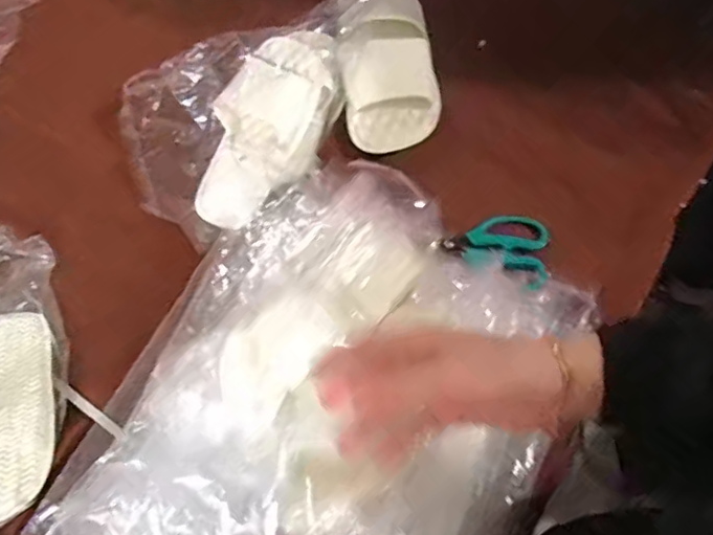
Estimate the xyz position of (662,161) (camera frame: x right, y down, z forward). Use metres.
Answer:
(0.372, -0.129, 0.744)

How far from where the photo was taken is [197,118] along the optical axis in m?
0.70

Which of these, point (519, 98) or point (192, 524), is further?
point (519, 98)

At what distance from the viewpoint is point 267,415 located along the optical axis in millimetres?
549

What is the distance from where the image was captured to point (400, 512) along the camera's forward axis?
52.6 cm

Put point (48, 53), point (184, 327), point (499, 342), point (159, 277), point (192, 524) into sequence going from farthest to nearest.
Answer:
point (48, 53)
point (159, 277)
point (184, 327)
point (192, 524)
point (499, 342)

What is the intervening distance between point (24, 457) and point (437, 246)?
1.374 ft

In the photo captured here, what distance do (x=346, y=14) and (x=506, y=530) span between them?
0.64 metres

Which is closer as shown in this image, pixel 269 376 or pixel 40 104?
pixel 269 376

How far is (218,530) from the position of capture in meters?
0.53

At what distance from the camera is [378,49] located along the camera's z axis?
0.72m

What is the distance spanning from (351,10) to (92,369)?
0.53 m

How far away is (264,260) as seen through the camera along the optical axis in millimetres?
613

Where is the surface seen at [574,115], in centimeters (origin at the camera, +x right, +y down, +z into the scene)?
(27.1, -18.9, 76.4)

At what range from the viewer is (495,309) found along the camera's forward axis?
0.62m

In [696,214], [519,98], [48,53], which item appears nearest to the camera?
[519,98]

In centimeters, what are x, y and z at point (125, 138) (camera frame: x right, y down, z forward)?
(-27.4, -15.3, 74.6)

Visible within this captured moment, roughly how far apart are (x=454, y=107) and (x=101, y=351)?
1.550 feet

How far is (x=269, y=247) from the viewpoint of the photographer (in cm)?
61.6

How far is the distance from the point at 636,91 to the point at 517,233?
26.5 cm

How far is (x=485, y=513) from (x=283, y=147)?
1.394 ft

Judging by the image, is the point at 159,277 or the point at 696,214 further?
the point at 696,214

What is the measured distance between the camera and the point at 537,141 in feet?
2.48
